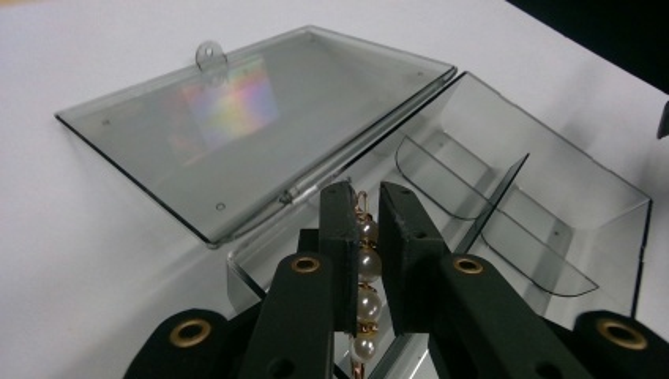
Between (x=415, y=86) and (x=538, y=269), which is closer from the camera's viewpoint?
(x=538, y=269)

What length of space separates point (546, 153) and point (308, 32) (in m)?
0.193

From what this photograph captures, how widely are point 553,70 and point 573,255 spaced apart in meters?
0.230

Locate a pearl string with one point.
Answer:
[366, 291]

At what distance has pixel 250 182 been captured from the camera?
17.7cm

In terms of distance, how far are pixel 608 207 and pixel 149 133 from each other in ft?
0.850

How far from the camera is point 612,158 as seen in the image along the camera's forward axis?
284 millimetres

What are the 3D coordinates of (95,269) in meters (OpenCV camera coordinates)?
(-0.095, 0.032, 0.135)

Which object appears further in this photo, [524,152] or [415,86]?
[415,86]

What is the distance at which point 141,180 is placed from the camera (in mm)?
162

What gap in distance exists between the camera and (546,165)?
8.14 inches

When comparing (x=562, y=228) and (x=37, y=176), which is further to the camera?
(x=562, y=228)

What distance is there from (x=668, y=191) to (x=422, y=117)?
0.229 m

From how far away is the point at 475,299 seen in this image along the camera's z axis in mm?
61

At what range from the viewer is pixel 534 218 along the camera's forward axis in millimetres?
217

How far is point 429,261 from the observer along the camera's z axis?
7.7 centimetres

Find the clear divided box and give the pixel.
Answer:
[554,207]

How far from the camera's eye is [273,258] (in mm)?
156

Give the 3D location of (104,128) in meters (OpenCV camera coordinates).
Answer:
(-0.117, -0.031, 0.173)
